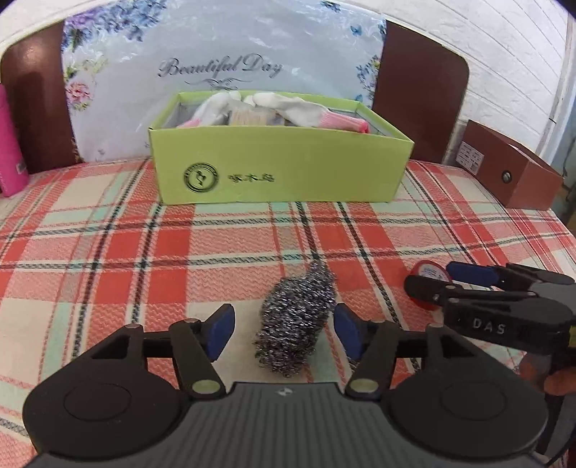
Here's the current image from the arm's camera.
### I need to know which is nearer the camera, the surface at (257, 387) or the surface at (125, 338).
the surface at (257, 387)

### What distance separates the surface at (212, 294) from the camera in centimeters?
approx. 20 centimeters

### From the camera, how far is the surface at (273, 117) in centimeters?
approx. 30 centimeters

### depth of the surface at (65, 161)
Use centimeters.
approx. 32 centimeters

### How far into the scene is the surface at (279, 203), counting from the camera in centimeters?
approx. 29 centimeters

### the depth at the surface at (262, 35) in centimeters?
approx. 28 centimeters

